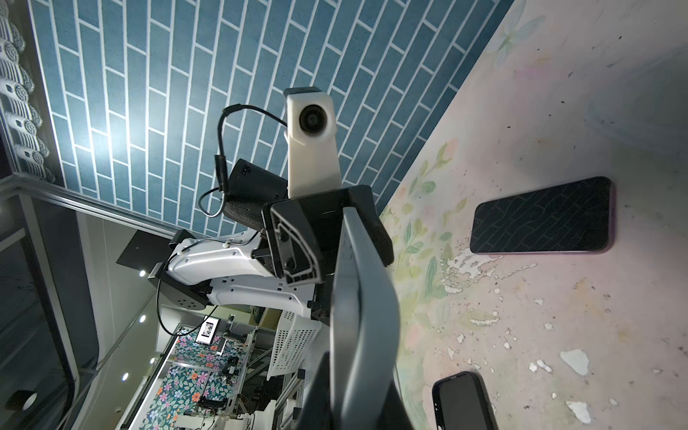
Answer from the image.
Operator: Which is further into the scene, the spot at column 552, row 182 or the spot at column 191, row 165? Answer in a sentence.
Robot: The spot at column 191, row 165 is further away.
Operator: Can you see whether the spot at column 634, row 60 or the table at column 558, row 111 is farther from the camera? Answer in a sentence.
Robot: The table at column 558, row 111 is more distant.
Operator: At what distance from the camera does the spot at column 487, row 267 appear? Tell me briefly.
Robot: Close to 321 millimeters.
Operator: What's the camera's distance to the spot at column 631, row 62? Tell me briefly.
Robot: Close to 245 millimeters.
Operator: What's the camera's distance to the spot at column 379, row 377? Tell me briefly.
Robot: Maybe 71 millimeters.
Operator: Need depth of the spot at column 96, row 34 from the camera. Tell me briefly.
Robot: Roughly 489 millimeters.
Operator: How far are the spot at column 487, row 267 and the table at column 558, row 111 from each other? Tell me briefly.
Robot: roughly 201 millimeters
